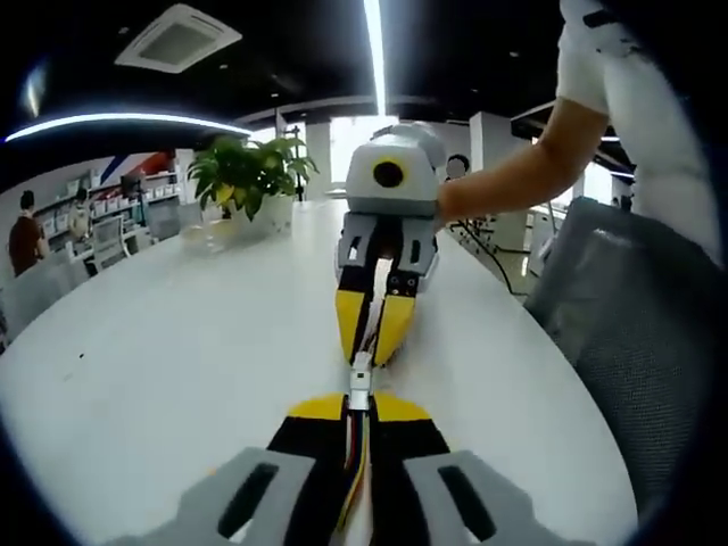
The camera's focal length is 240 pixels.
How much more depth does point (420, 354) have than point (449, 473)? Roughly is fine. 16 cm
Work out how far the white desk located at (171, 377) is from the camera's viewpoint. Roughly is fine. 16 cm
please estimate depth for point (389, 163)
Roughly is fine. 17 cm
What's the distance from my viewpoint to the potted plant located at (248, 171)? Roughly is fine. 53 cm
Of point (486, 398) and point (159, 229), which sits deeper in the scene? point (159, 229)
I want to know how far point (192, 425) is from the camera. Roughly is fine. 12 cm
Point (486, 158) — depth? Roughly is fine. 398 cm
